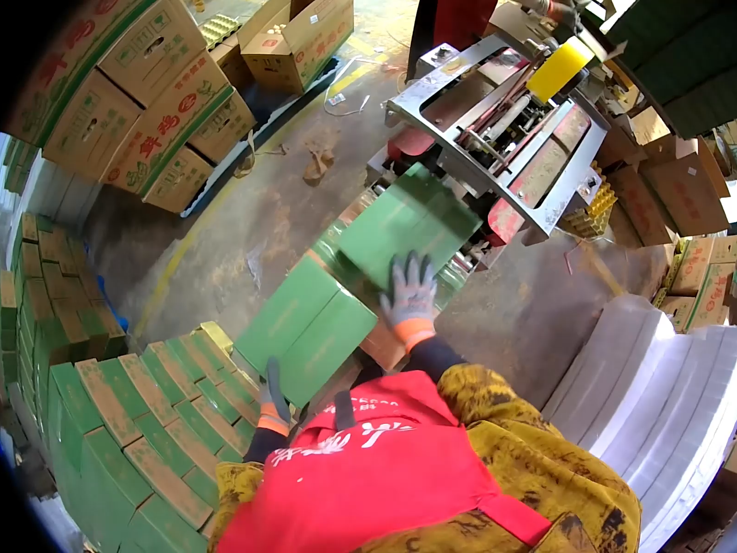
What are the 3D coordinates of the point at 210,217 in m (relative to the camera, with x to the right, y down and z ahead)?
(-0.884, -0.324, 1.375)

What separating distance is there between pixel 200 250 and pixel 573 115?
5.829 ft

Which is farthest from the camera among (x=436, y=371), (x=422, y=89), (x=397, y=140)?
(x=397, y=140)

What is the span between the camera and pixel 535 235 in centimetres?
50.6

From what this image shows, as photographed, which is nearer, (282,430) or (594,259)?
(282,430)

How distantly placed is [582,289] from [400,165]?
4.810 ft

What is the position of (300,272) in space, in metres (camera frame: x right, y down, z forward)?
(-0.138, -0.008, 0.564)

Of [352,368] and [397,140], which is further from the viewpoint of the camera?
[352,368]

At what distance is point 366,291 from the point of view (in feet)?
2.082

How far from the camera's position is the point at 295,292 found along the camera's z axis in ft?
1.813

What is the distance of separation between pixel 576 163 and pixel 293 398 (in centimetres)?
81.0

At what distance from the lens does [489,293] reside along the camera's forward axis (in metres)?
1.375

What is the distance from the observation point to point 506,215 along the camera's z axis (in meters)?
0.582

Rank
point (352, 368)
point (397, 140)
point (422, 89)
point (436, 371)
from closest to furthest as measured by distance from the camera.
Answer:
1. point (436, 371)
2. point (422, 89)
3. point (397, 140)
4. point (352, 368)

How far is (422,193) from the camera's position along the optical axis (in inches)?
22.05

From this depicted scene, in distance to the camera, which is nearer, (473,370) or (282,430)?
(473,370)

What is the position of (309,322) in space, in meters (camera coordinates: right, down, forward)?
(-0.115, 0.089, 0.542)

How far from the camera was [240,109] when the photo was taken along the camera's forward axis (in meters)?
1.084

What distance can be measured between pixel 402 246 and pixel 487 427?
372 mm

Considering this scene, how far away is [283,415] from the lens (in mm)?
492

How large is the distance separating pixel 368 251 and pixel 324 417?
12.52 inches

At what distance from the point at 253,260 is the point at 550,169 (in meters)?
1.323

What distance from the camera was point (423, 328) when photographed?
0.483m
